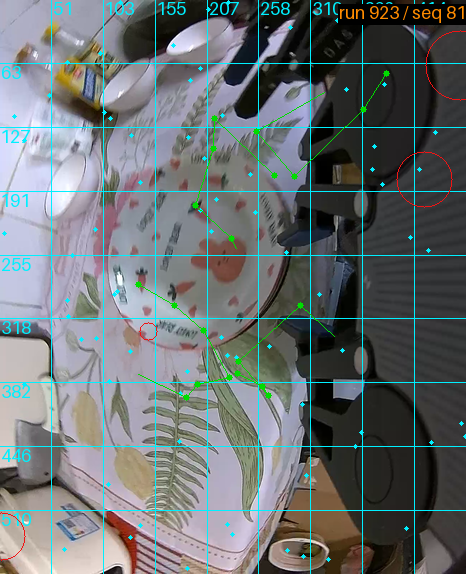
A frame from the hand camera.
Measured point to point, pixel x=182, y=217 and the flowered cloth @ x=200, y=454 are 27.1cm apart.
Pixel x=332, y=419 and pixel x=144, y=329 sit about 22.1cm from each other.
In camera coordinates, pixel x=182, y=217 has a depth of 28.5cm.
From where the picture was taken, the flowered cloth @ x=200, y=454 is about 26.3cm away.
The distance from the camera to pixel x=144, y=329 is 26.0cm.
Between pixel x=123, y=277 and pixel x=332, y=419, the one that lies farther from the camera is pixel x=123, y=277.
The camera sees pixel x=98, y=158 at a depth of 42.1cm.
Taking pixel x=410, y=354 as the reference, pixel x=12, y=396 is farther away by 28.0cm.
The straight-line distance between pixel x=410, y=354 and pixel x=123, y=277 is 28.9cm.
